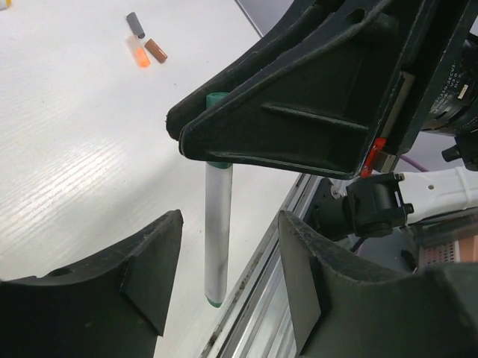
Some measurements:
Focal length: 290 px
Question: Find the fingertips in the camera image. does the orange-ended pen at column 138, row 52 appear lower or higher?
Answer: The orange-ended pen at column 138, row 52 is higher in the camera image.

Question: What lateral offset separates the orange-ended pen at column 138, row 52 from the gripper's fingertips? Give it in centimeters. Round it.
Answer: Just about 12 cm to the left.

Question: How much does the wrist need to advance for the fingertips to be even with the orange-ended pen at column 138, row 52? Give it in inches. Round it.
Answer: Approximately 11 in.

